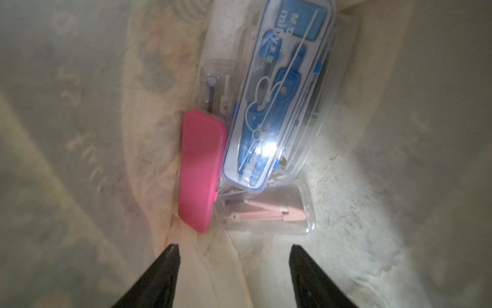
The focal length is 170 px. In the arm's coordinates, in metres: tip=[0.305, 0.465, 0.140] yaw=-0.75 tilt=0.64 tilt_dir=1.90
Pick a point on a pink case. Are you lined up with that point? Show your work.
Pink case: at (204, 135)
Where the gripper would land if lowered straight down: (292, 193)
Error right in the image: about -0.079 m
Error up in the image: about 0.054 m
Image right, in the arm's axes = (cos(yaw), sin(yaw)) = (cos(-0.75), sin(-0.75)) = (0.732, -0.682)
Image up, in the arm's axes = (-sin(yaw), cos(yaw)) = (0.682, 0.732)
Move = error right * image right + error up * image up = -0.079 * (0.732, -0.682) + 0.054 * (0.682, 0.732) = (-0.021, 0.093) m
Target = tip + move = (0.305, 0.465) + (-0.021, 0.093) = (0.284, 0.558) m
Length of the move = sqrt((-0.021)^2 + 0.093^2) = 0.095 m
Lined up (within 0.02 m)? 0.095 >= 0.02, so no
